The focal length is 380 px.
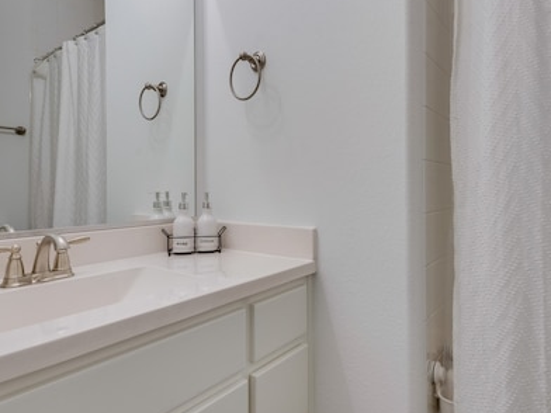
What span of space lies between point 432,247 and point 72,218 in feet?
3.22

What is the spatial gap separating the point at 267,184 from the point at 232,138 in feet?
0.72

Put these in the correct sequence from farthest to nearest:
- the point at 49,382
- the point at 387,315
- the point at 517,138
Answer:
1. the point at 387,315
2. the point at 517,138
3. the point at 49,382

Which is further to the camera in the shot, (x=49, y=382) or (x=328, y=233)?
(x=328, y=233)

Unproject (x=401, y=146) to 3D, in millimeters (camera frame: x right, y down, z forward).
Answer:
(307, -146, 891)

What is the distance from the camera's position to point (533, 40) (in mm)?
770

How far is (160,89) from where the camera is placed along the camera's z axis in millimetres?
1301

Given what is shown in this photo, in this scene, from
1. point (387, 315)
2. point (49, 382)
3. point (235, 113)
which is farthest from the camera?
point (235, 113)

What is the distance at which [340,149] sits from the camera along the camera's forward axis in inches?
39.2

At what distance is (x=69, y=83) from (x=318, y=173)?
2.37 ft

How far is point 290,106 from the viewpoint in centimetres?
109

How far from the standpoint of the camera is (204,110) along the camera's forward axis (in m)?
1.36

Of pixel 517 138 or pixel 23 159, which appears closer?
pixel 517 138

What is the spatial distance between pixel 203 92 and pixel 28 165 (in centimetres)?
60

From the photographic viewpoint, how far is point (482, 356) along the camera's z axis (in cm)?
84

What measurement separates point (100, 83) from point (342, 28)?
73 centimetres

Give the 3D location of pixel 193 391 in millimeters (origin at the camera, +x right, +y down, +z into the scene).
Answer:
(-149, 343, 740)

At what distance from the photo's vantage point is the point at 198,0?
1.37 metres

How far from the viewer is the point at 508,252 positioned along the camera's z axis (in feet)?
2.65

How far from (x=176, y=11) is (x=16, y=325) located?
3.53 ft

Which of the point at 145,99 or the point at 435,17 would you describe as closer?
the point at 435,17

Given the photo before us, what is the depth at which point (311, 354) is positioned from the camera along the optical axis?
1060 mm

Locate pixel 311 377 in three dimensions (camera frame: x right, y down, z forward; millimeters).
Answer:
(103, 467, 1062)
